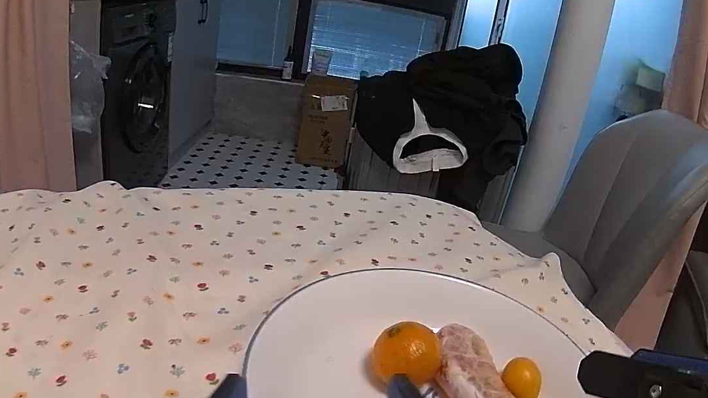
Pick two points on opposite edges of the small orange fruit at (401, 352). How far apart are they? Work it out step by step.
Actual size ~ 3.7 cm
Opposite edges: (372, 350), (441, 356)
Apparent size = sqrt((441 - 372)**2 + (356 - 350)**2) = 69 px
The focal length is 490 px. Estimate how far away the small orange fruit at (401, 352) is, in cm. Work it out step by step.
Distance = focal length * actual size / apparent size = 490 * 3.7 / 69 = 26.3 cm
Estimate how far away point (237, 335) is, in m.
0.29
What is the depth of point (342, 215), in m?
0.46
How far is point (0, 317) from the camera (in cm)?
26.3
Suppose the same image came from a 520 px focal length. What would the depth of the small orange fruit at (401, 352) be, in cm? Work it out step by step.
Distance = focal length * actual size / apparent size = 520 * 3.7 / 69 = 27.9 cm
